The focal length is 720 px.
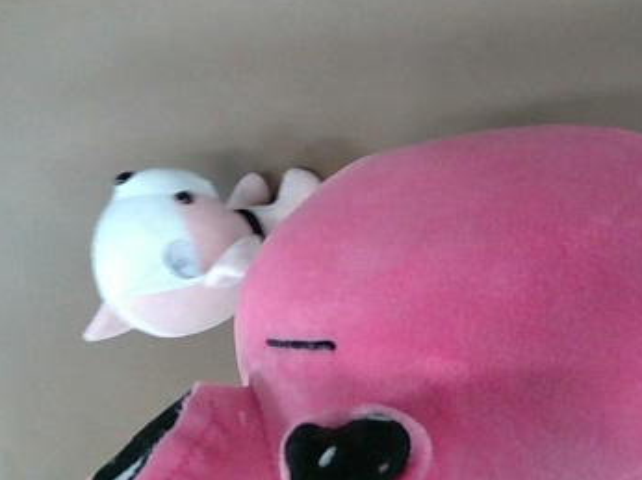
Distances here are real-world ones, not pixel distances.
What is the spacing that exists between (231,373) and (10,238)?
33.7cm

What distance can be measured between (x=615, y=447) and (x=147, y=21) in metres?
0.540

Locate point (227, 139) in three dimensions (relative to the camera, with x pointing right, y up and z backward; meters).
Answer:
(-0.074, 0.081, -0.598)

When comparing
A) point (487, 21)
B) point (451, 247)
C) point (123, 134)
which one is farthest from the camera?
point (123, 134)

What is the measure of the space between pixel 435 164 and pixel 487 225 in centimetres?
3.7

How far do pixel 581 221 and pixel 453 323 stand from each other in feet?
0.146

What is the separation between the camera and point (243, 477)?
18.1 centimetres

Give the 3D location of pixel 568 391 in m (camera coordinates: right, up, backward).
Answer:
(0.056, -0.035, -0.157)

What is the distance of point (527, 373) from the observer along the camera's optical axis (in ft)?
0.522

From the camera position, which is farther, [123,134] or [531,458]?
[123,134]

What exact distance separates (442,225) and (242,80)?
1.342ft

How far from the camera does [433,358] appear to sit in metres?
0.163

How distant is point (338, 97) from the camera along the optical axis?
0.518m

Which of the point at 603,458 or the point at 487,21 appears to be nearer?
the point at 603,458

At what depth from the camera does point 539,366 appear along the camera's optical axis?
0.159m

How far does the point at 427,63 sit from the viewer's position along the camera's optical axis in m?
0.467

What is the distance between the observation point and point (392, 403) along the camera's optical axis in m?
0.162

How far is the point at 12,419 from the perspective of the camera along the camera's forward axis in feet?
3.459

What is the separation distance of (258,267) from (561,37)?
287mm

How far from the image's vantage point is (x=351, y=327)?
0.174 metres

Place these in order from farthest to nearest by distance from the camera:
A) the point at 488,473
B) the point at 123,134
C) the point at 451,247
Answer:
1. the point at 123,134
2. the point at 451,247
3. the point at 488,473

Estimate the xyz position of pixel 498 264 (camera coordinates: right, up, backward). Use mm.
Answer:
(44, -6, -173)

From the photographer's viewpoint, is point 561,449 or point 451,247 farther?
point 451,247
